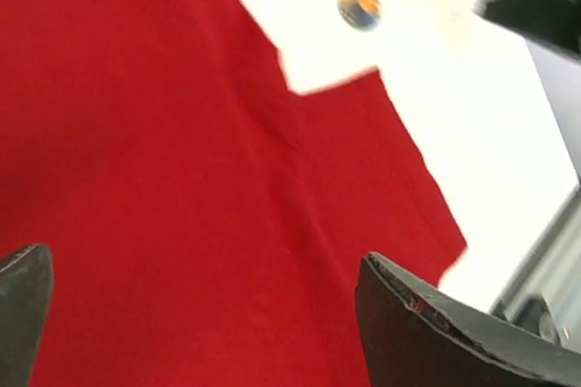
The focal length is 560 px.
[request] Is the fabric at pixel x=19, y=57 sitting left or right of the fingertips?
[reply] Left.
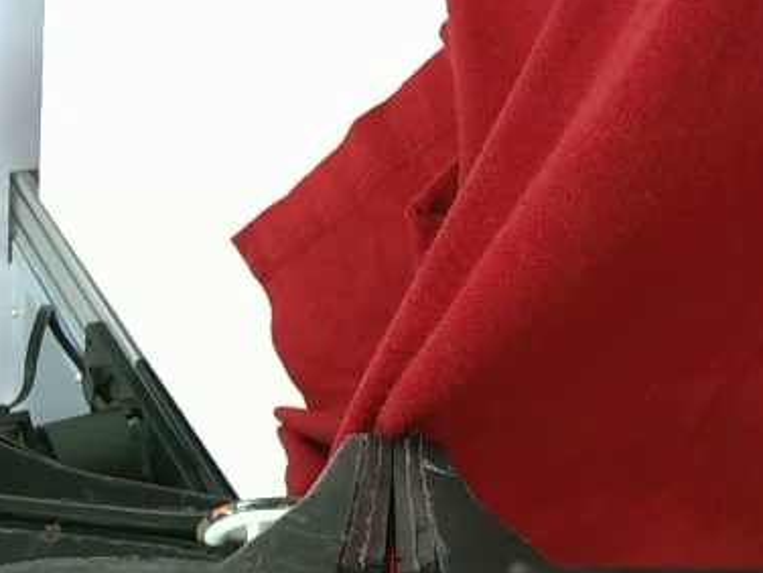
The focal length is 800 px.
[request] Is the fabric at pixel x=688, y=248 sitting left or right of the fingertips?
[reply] Right.
